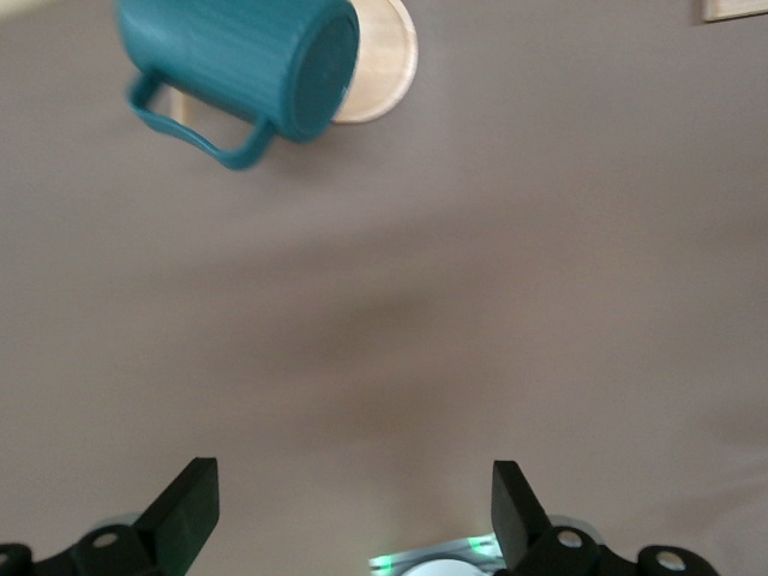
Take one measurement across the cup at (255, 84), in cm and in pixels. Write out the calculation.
Actual size ~ 13.7 cm
Opposite edges: (133, 84), (348, 84)
Size in pixels = 348 - 133 = 215 px
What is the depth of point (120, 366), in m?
0.533
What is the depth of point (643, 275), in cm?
57.1
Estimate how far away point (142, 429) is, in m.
0.558
